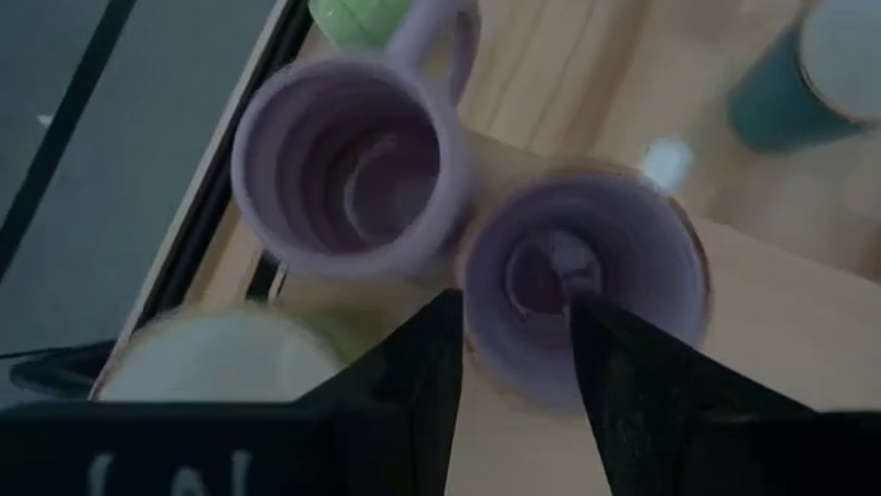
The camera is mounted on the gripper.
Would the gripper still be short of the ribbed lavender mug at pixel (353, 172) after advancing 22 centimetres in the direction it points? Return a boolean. false
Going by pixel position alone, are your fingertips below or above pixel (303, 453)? above
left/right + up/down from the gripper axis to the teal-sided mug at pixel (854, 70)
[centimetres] right 21.5 and up 4.9
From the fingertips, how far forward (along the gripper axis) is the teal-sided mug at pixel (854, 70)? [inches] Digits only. 8.3
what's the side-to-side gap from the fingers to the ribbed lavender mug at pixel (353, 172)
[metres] left 0.073
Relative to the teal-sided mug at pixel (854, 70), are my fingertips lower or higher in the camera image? lower
